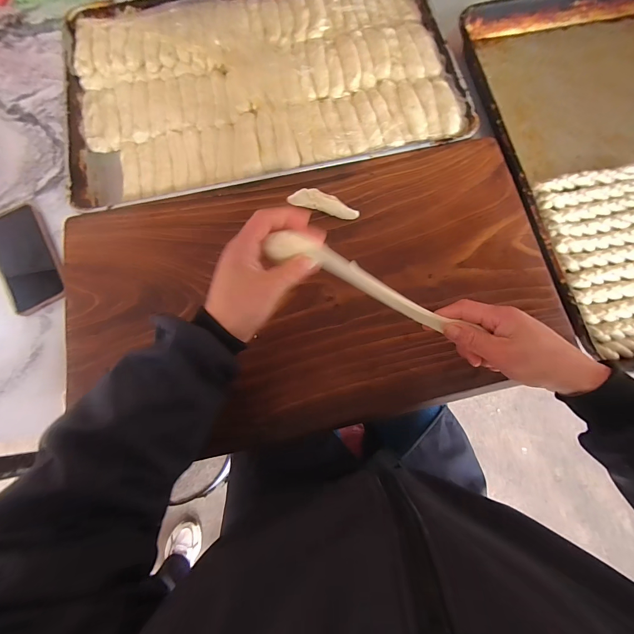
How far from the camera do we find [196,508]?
109.4cm

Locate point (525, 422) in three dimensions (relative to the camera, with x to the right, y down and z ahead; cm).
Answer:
(74.0, 37.6, 114.4)

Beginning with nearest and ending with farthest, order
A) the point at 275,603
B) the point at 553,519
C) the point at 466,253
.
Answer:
the point at 275,603 < the point at 466,253 < the point at 553,519

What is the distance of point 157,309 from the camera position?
406 millimetres

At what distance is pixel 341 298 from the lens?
401mm

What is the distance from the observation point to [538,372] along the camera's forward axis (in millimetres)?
290

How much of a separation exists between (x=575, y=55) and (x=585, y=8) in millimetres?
81

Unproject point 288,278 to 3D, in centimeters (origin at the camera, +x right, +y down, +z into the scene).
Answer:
(-2.6, -3.5, 29.7)

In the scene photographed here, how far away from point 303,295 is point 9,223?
555 mm

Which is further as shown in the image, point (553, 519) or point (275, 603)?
point (553, 519)

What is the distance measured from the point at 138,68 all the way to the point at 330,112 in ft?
1.104

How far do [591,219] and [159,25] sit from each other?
74.4cm

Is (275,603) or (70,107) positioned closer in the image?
(275,603)

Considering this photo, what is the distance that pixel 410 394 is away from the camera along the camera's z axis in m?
0.379

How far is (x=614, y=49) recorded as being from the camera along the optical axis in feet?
1.816

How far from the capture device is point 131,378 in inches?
9.99

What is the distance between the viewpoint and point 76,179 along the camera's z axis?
1.564 ft

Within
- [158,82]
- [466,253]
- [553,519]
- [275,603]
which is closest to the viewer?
[275,603]

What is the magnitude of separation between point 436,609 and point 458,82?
2.043ft

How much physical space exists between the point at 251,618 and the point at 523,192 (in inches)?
20.89

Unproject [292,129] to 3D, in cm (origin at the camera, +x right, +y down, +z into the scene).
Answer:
(-3.6, -27.8, 47.8)

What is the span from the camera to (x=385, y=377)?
380 mm

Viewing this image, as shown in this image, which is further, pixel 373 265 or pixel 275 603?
pixel 373 265
